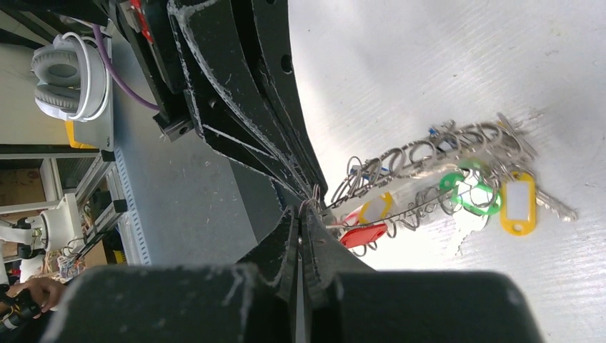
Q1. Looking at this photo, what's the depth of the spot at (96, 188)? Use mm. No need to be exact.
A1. Maybe 788 millimetres.

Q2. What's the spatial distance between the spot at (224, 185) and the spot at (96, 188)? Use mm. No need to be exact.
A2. roughly 536 millimetres

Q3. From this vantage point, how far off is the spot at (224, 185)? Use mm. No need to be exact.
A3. 454 millimetres from the camera.

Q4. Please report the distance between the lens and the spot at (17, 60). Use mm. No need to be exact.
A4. 2239 millimetres.

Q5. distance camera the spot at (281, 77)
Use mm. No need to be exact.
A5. About 154 millimetres from the camera.

